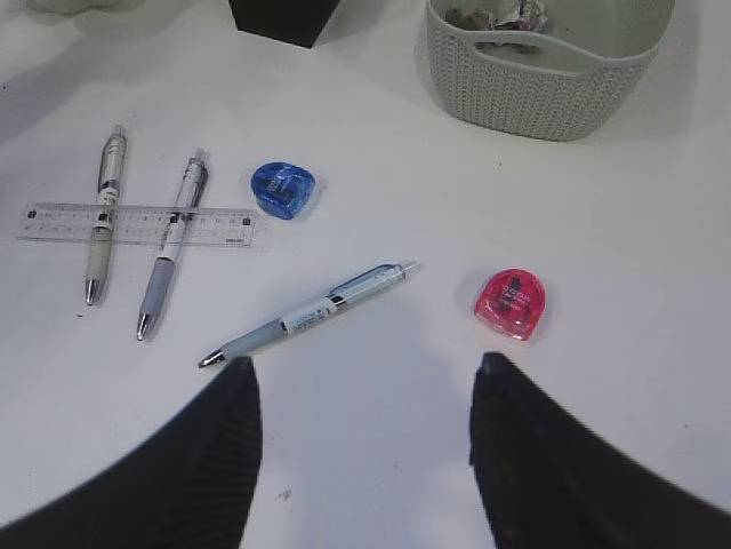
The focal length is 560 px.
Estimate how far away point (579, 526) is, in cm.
6.6
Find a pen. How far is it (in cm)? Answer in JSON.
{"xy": [384, 277], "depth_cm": 35.7}
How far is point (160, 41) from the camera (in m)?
0.486
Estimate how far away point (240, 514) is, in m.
0.103
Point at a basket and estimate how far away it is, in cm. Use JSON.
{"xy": [554, 92], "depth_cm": 35.7}
